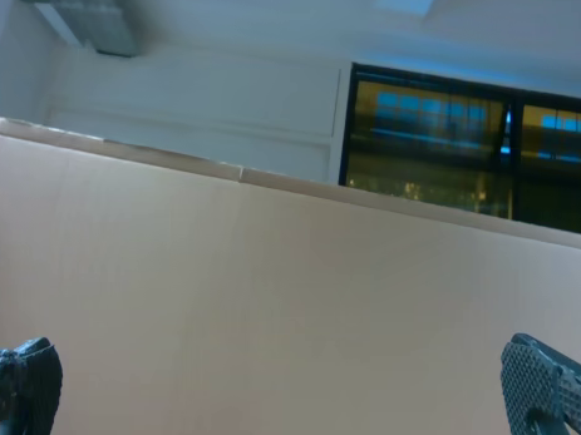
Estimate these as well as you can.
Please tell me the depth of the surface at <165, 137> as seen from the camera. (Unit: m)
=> 2.38
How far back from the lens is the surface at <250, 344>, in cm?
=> 77
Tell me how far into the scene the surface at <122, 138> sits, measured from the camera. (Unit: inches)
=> 93
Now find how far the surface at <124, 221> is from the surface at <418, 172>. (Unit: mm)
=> 2054
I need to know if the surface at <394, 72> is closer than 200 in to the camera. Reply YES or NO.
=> YES.
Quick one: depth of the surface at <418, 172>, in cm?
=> 249
